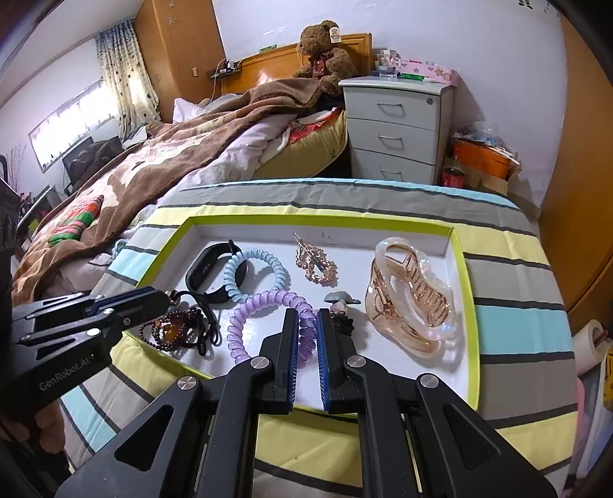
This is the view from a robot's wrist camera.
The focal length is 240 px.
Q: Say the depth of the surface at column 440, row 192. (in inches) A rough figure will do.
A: About 10 inches
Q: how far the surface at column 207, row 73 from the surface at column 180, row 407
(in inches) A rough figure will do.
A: About 93 inches
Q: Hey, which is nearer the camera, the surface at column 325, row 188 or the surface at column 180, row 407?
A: The surface at column 180, row 407
